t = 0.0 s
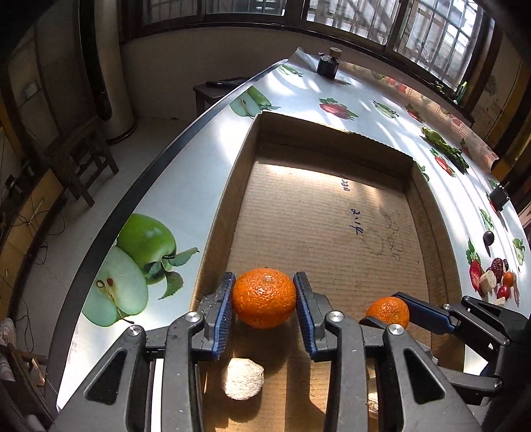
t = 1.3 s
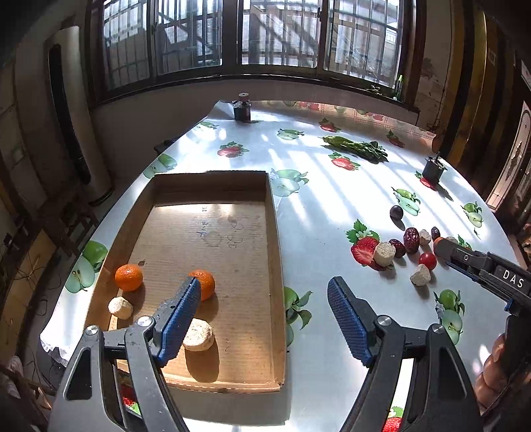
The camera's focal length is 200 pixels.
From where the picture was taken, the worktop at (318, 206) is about 327 millimeters away.
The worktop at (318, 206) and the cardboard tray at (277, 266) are 153 millimeters apart.
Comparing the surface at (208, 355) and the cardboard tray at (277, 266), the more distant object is the cardboard tray at (277, 266).
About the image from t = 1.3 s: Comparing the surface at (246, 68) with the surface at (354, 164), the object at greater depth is the surface at (246, 68).
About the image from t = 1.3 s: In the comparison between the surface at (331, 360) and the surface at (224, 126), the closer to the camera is the surface at (331, 360).
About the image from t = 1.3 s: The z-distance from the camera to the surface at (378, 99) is 1031 millimeters.
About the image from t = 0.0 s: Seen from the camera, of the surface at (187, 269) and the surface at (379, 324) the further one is the surface at (187, 269).
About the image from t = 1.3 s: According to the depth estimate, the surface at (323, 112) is 636 millimeters from the camera.
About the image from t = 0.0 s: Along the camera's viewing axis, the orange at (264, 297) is 97 millimeters out.
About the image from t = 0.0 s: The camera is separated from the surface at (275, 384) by 101 millimeters.
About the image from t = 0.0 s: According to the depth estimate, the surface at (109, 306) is 100 millimeters from the camera.
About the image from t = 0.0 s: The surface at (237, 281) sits 109 millimeters from the camera.
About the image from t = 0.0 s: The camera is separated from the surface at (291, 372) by 106 millimeters.
